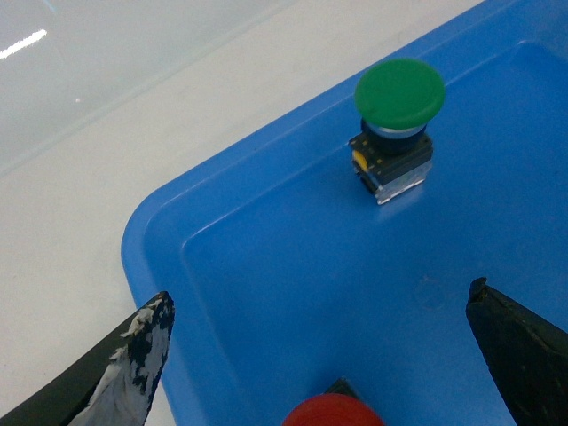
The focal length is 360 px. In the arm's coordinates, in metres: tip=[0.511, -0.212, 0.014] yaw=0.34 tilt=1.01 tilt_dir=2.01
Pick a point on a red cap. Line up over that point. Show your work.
Red cap: pixel (333, 411)
Spot straight below the gripper: (343, 349)
Gap right in the picture ≈ -0.002 m
Gap up in the picture ≈ -0.027 m
Picture right, in the arm's axes = (cos(yaw), sin(yaw)) = (cos(0.34), sin(0.34)) = (0.943, 0.333)
Picture up, in the arm's axes = (-sin(yaw), cos(yaw)) = (-0.333, 0.943)
Move = gap right × picture right + gap up × picture up = -0.002 × (0.943, 0.333) + (-0.027) × (-0.333, 0.943) = (0.007, -0.026) m
New position = tip + move = (0.511, -0.212) + (0.007, -0.026) = (0.518, -0.238) m
Length of the move = √(0.007² + (-0.026)²) = 0.027 m
Lined up before moving (within 0.02 m)? 0.027 ≥ 0.02, so no
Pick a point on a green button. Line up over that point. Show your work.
Green button: pixel (399, 93)
Spot straight below the gripper: (343, 349)
Gap right in the picture ≈ 0.035 m
Gap up in the picture ≈ 0.093 m
Picture right, in the arm's axes = (cos(yaw), sin(yaw)) = (cos(0.34), sin(0.34)) = (0.943, 0.333)
Picture up, in the arm's axes = (-sin(yaw), cos(yaw)) = (-0.333, 0.943)
Move = gap right × picture right + gap up × picture up = 0.035 × (0.943, 0.333) + 0.093 × (-0.333, 0.943) = (0.002, 0.099) m
New position = tip + move = (0.511, -0.212) + (0.002, 0.099) = (0.513, -0.113) m
Length of the move = √(0.002² + 0.099²) = 0.099 m
Lined up before moving (within 0.02 m)? 0.099 ≥ 0.02, so no
